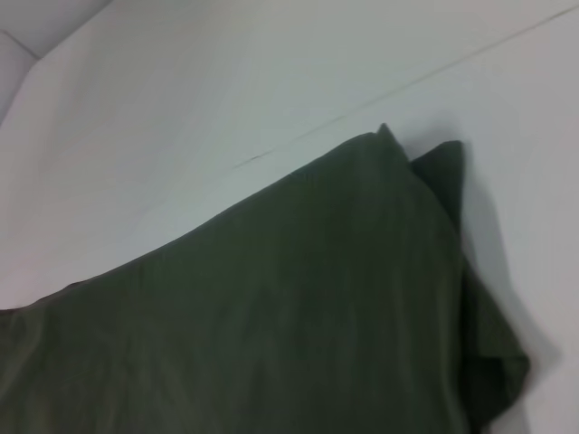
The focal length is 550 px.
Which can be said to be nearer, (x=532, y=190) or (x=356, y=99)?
(x=532, y=190)

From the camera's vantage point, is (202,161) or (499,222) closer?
(499,222)

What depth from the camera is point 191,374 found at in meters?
0.375

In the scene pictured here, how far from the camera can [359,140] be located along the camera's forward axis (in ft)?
1.151

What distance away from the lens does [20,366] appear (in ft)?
1.730

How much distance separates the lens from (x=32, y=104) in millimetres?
1017

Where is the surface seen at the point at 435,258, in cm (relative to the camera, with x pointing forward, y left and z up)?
(28.4, -7.3, -2.0)

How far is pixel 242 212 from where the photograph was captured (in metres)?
0.422

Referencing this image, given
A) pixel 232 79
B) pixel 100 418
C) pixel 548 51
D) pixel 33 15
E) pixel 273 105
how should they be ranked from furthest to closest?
1. pixel 33 15
2. pixel 232 79
3. pixel 273 105
4. pixel 100 418
5. pixel 548 51

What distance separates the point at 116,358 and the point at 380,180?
0.261 meters

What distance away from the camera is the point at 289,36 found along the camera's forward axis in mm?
550

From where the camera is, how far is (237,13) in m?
0.658

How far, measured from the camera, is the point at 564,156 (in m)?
0.293

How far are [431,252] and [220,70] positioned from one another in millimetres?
400

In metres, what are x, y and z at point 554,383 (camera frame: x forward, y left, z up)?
(0.240, -0.112, -0.071)

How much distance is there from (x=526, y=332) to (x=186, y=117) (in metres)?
0.442

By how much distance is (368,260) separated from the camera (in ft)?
1.044

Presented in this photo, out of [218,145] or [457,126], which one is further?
[218,145]

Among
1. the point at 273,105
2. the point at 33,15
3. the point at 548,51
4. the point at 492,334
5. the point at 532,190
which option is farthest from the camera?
the point at 33,15

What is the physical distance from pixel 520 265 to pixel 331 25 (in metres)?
0.320

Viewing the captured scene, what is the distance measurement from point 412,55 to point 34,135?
0.715 meters

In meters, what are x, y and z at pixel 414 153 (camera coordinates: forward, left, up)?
(0.362, -0.079, 0.044)

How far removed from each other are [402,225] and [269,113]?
0.755 ft
